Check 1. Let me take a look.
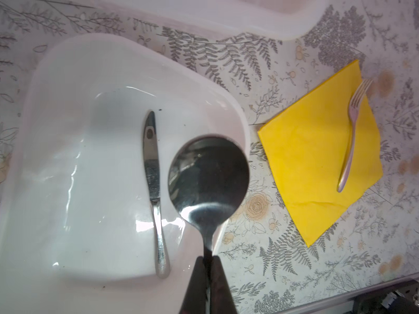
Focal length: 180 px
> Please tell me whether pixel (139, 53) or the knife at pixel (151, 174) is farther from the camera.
knife at pixel (151, 174)
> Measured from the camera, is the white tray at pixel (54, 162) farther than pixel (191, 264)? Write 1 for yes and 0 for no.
0
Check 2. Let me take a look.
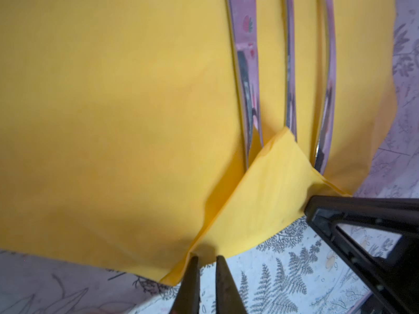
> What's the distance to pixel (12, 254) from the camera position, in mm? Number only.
60
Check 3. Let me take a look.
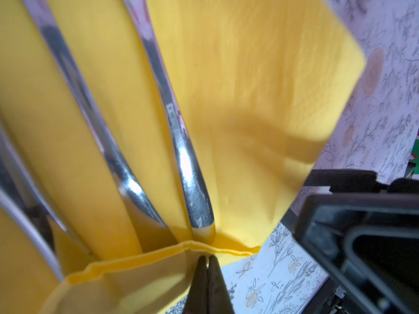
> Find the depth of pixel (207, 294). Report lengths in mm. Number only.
66
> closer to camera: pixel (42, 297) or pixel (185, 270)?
pixel (42, 297)
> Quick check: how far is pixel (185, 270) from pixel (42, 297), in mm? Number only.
54
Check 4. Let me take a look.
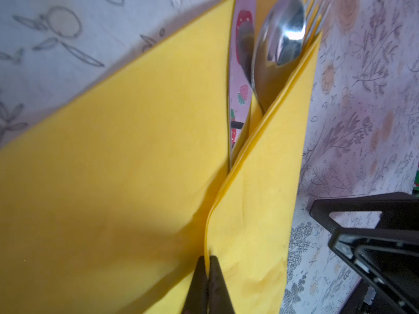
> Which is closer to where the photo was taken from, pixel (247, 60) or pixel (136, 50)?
pixel (136, 50)
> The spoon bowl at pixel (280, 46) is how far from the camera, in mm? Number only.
91
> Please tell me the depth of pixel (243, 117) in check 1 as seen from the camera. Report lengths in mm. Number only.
156
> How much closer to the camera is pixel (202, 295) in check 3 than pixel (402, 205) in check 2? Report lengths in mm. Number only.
38
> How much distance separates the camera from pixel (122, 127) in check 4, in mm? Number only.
66
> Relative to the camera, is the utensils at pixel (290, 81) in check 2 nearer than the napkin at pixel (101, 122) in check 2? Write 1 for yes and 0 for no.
0
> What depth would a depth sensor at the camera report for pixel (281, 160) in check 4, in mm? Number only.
111
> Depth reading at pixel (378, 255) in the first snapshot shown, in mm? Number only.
355
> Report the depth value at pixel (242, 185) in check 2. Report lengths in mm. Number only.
90
